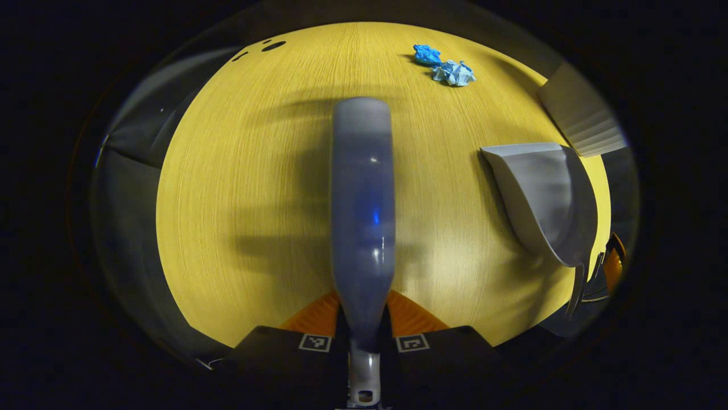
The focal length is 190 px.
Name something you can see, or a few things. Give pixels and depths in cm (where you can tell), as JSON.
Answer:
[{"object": "crumpled blue trash", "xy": [446, 65]}, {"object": "broom", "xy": [363, 216]}, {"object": "table", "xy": [250, 171], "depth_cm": 15.5}]

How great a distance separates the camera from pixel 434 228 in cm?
14.7

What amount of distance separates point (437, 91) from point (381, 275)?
223mm

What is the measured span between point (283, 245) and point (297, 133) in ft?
0.401

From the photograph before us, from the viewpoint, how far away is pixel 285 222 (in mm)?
150

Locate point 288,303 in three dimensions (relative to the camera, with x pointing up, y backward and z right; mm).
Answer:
(-105, -143, -73)

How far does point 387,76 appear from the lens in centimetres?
16.3

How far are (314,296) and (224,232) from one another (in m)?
0.120

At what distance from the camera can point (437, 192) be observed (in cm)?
15.0

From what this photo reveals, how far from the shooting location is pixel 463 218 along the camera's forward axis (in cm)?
14.7

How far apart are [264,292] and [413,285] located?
145mm

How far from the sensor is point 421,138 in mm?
155

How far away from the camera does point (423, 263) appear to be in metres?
0.145

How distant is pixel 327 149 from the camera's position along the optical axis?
15.6 centimetres

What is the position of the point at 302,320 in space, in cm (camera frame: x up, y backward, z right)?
(-7.7, -8.6, -3.7)

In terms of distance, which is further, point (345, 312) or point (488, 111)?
point (488, 111)

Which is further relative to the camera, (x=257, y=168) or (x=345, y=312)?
(x=257, y=168)
